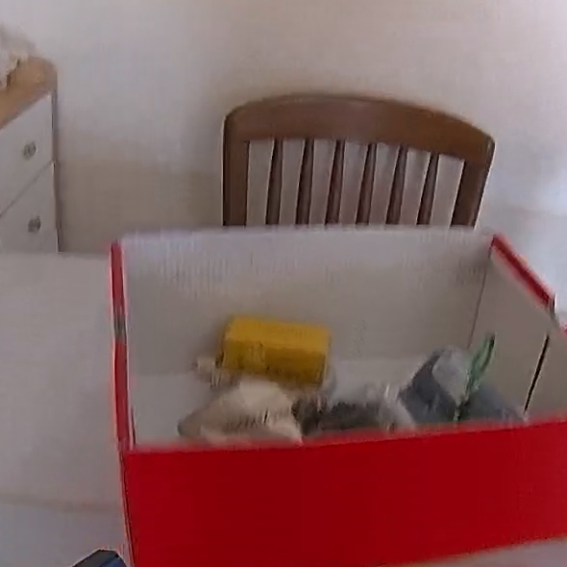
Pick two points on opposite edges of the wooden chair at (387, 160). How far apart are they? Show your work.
Physical size ≈ 45.0 cm
Edges: (222, 160), (492, 160)
Apparent size = 492 − 222 = 270 px
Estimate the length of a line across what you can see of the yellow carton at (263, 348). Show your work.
Physical size ≈ 7.5 cm
Edges: (219, 342), (328, 359)
Apparent size = √((328 − 219)² + (359 − 342)²) = 110 px
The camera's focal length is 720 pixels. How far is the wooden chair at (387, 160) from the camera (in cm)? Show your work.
Distance = focal length × physical size / apparent size = 720 × 45.0 / 270 = 120.0 cm
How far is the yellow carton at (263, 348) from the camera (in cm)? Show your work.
Distance = focal length × physical size / apparent size = 720 × 7.5 / 110 = 49.1 cm
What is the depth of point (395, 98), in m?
1.196
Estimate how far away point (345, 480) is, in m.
0.333
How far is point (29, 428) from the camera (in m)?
0.449
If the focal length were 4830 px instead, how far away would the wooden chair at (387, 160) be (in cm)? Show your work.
Distance = focal length × physical size / apparent size = 4830 × 45.0 / 270 = 805.0 cm
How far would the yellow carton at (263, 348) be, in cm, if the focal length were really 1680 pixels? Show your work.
Distance = focal length × physical size / apparent size = 1680 × 7.5 / 110 = 114.5 cm
